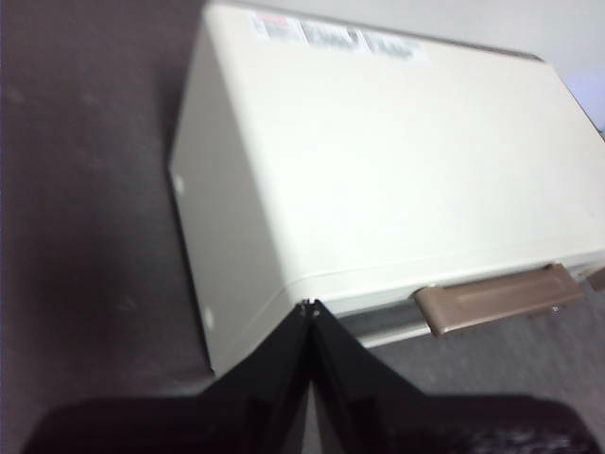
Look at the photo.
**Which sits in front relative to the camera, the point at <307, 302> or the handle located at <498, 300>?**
the point at <307, 302>

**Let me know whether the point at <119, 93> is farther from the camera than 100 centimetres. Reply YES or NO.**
NO

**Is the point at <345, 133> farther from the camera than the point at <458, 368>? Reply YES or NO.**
NO

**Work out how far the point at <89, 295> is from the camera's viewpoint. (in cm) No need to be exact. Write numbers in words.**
thirty-six centimetres

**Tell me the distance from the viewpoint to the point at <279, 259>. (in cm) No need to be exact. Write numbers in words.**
twenty-one centimetres

